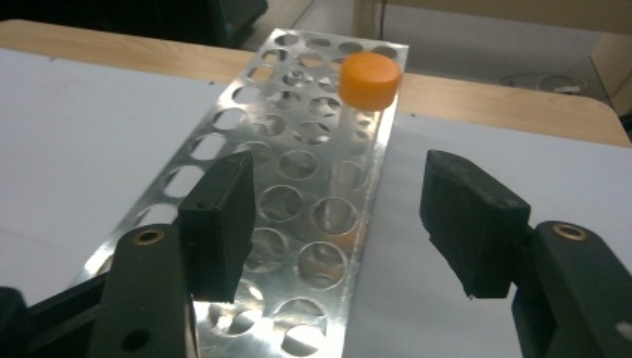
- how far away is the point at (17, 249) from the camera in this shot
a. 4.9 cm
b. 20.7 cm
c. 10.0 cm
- b
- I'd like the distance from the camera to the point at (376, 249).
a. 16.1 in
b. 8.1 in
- b
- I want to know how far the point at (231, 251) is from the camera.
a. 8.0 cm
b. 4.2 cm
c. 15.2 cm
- a
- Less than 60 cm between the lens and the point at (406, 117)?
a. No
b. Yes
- b
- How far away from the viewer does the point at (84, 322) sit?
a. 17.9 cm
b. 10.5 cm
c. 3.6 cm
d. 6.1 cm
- d
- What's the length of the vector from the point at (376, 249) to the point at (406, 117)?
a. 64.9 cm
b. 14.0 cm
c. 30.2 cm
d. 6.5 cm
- b
